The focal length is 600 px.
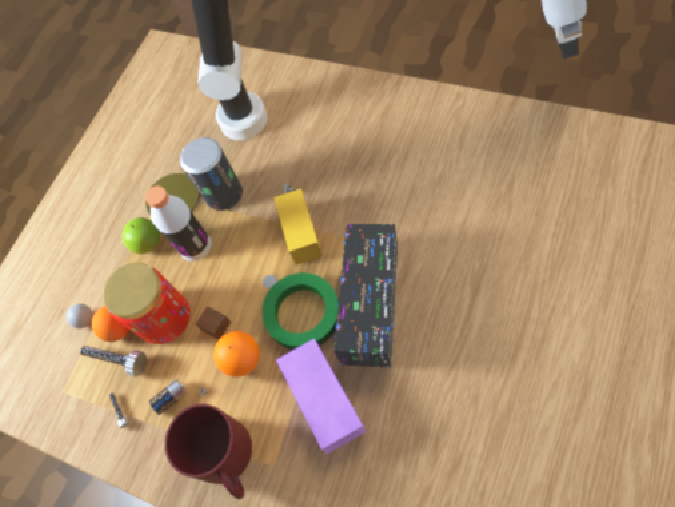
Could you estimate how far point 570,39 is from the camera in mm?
897

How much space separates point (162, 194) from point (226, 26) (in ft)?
0.853

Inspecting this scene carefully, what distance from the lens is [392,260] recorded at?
0.844 m

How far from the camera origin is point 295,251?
903 millimetres

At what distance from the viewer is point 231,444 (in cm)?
74.2

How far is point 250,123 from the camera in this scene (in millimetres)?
1033

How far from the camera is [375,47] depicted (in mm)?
2350

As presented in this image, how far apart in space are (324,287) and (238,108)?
1.155ft

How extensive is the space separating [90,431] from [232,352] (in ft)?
0.835

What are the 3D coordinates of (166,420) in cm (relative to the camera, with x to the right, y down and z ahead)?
(-24.8, 24.2, 86.1)

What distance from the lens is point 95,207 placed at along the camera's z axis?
104.7cm

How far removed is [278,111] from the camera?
1080 mm

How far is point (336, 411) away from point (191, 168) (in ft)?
1.357

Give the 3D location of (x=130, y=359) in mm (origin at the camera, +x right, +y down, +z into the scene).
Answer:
(-304, 155, 870)

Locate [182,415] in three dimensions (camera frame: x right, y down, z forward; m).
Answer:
(-0.202, 0.210, 0.773)

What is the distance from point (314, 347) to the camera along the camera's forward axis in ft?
2.729
